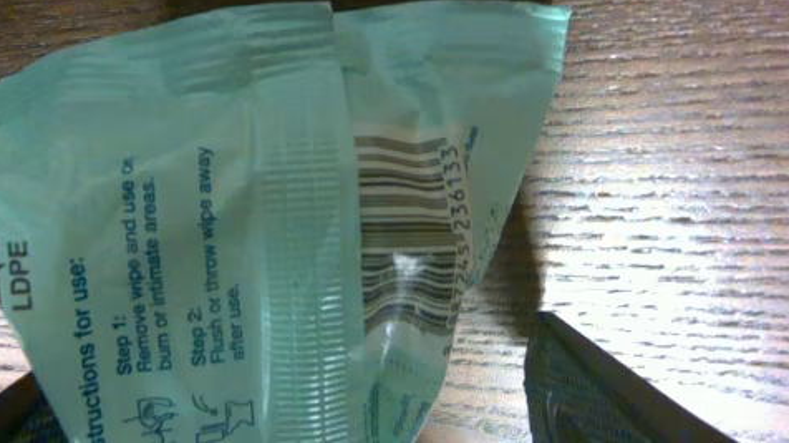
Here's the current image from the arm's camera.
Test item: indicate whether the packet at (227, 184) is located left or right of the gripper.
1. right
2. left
2
